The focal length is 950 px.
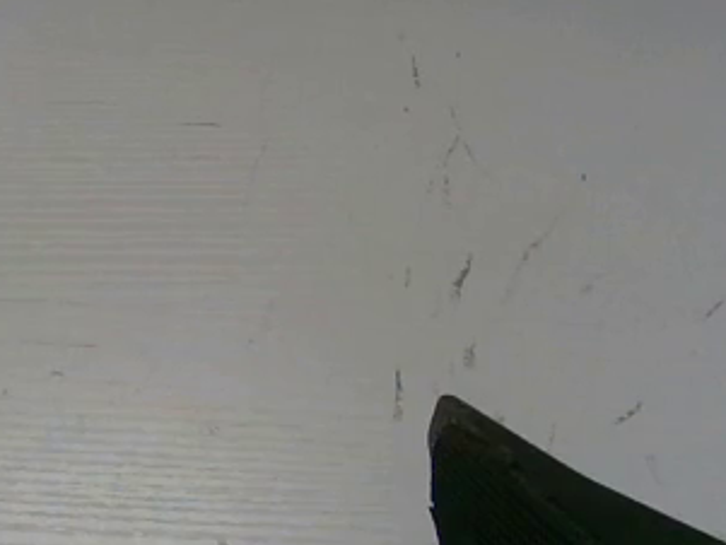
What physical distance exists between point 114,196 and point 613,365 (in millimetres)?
157

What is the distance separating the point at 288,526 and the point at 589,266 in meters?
0.12

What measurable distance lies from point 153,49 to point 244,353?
0.12m

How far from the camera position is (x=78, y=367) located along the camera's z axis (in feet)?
0.85

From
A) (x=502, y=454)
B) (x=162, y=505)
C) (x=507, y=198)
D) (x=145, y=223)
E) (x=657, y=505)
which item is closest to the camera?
(x=502, y=454)

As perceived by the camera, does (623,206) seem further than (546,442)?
Yes

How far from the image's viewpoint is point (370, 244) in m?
0.29

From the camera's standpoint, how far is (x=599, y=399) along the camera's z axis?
28.0cm

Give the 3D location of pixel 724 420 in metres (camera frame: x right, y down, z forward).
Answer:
(0.100, 0.042, 0.283)

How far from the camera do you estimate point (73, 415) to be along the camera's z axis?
0.25m

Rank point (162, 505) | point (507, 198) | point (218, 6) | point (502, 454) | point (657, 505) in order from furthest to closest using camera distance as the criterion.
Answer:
point (218, 6) → point (507, 198) → point (657, 505) → point (162, 505) → point (502, 454)

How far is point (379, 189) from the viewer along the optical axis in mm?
306

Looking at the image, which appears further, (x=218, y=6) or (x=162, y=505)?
(x=218, y=6)

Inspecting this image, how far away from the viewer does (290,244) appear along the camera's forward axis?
0.954 ft

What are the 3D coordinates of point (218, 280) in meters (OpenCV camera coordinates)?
(-0.044, 0.003, 0.281)

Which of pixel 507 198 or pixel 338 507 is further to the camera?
pixel 507 198

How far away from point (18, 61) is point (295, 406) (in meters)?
0.16

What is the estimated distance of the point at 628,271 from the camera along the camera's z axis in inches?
11.97

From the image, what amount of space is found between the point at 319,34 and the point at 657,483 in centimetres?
18.2

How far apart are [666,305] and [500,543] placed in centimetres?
19.9

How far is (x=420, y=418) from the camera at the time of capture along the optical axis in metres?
0.27

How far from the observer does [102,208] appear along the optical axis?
11.32 inches

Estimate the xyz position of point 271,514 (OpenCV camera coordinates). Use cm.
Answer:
(-2.4, 6.4, 24.7)
